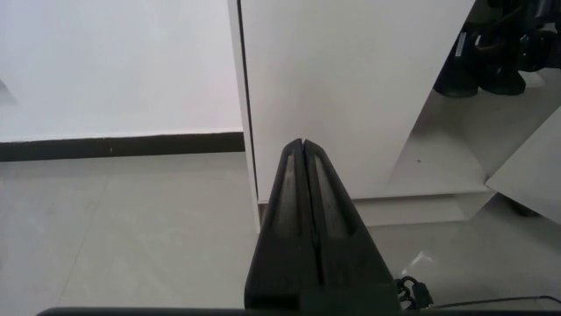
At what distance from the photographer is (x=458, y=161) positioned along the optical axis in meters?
0.580

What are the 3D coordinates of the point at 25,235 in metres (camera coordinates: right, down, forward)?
(-0.549, 0.160, 0.613)

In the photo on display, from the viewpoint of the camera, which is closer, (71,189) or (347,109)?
(347,109)

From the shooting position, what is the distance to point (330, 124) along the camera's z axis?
1.260 feet

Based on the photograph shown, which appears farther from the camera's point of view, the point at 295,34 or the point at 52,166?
the point at 52,166

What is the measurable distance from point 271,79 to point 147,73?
377 mm

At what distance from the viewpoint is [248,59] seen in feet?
0.994

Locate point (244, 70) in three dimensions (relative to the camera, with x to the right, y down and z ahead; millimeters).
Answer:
(-38, -100, 311)

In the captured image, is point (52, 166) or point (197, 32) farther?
point (52, 166)

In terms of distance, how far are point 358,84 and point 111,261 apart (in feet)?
1.912

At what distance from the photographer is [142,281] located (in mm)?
561

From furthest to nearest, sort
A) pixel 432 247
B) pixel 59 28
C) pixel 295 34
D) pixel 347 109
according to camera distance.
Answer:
1. pixel 432 247
2. pixel 59 28
3. pixel 347 109
4. pixel 295 34

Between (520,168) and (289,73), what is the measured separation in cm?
45.6

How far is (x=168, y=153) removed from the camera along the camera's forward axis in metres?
0.732

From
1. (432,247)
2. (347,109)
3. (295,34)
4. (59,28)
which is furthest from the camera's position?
(432,247)

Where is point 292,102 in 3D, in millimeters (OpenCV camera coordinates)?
(17, -73, 351)

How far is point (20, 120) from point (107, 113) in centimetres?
19.8

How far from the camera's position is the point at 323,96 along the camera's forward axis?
34.8 centimetres

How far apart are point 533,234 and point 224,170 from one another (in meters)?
0.738

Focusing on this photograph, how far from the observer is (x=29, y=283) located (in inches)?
21.93

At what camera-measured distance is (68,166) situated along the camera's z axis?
717mm

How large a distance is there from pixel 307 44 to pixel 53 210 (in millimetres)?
688

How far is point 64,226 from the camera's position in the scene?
62.6cm
